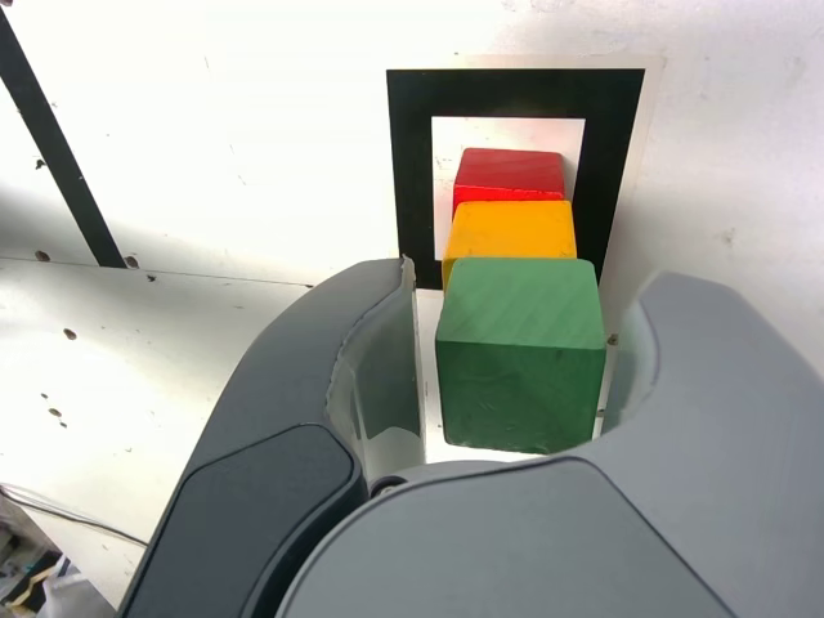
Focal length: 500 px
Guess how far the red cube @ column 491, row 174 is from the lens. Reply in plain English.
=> It's about 19.0 cm away.
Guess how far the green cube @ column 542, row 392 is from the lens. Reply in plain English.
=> It's about 11.4 cm away.
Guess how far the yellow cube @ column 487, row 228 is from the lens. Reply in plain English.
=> It's about 16.5 cm away.
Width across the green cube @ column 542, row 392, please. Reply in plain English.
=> I'd say 3.6 cm.
